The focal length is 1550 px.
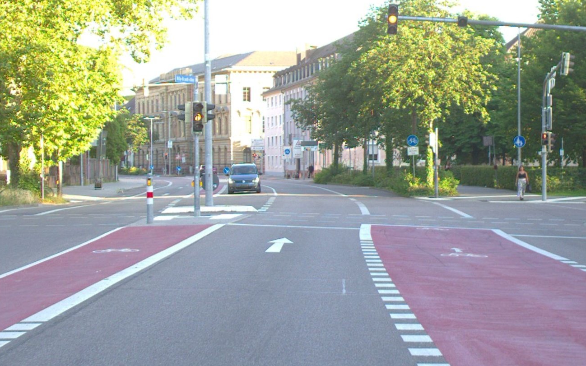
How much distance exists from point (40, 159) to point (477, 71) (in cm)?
2104

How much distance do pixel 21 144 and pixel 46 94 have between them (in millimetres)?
3016

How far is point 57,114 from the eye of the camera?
7207cm

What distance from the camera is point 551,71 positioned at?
7918 centimetres

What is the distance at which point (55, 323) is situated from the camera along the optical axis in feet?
46.2

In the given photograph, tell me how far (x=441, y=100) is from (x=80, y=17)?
18.5 meters

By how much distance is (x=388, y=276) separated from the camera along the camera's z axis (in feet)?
66.1

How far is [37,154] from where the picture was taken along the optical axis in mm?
70584

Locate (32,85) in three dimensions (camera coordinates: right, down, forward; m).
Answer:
(-11.88, -4.43, 70.57)

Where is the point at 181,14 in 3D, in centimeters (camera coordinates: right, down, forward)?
(-521, -779, 7214)

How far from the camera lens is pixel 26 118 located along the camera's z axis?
6221 cm

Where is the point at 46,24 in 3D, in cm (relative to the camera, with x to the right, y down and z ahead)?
(-961, -614, 6051)

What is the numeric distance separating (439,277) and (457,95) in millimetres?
54468

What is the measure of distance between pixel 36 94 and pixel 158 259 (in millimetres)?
49089

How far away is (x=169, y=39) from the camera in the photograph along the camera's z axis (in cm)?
7350

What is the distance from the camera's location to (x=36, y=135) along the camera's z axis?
231ft

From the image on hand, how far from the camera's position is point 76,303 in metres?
16.0

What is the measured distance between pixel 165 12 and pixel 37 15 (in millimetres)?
14450
